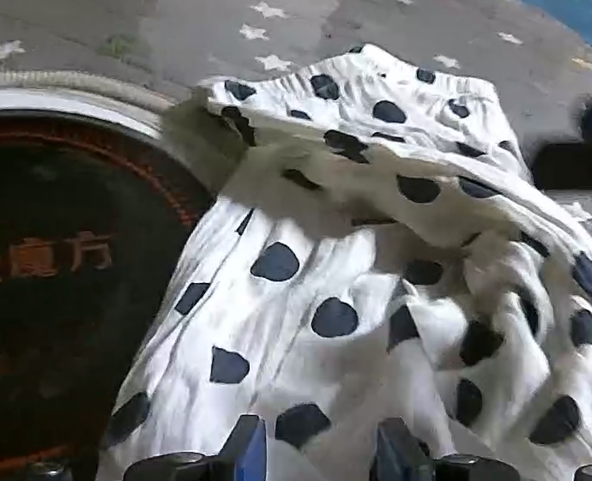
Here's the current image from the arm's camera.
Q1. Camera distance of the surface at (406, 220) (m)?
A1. 0.287 m

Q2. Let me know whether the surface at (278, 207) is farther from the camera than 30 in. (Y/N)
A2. N

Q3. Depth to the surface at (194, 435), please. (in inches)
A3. 7.6 in

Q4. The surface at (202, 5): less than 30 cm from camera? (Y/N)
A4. N

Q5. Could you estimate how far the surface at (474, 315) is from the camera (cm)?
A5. 24.7 cm

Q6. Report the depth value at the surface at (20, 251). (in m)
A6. 0.262 m

